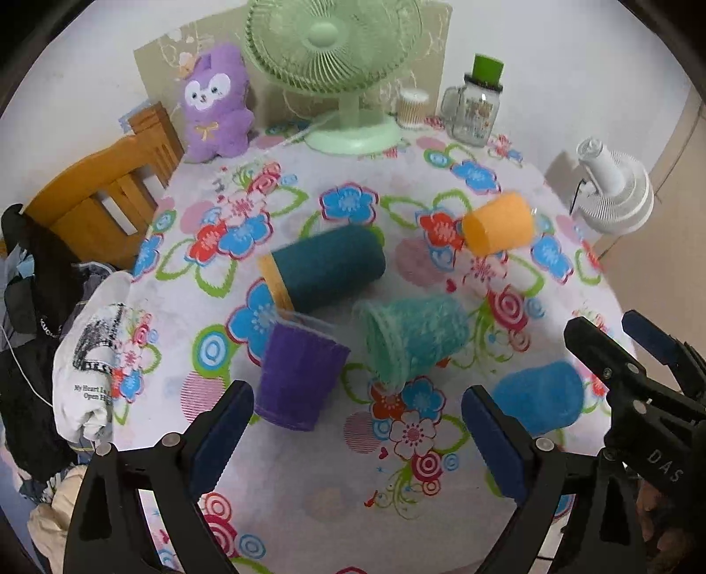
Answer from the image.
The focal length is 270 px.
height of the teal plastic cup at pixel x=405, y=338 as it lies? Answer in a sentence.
It stands 74 mm high.
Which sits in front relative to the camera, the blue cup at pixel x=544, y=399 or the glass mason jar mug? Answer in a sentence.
I'd say the blue cup.
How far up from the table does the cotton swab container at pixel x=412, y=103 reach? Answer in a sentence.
Its top is 74 mm up.
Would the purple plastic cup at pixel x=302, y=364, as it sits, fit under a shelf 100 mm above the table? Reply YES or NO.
YES
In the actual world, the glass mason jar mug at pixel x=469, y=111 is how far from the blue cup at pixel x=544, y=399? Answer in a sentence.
It comes to 467 mm.
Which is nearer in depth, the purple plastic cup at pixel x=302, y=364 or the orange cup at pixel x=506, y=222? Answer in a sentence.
The purple plastic cup is nearer.
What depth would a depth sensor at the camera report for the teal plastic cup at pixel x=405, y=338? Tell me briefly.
Maybe 185 mm.
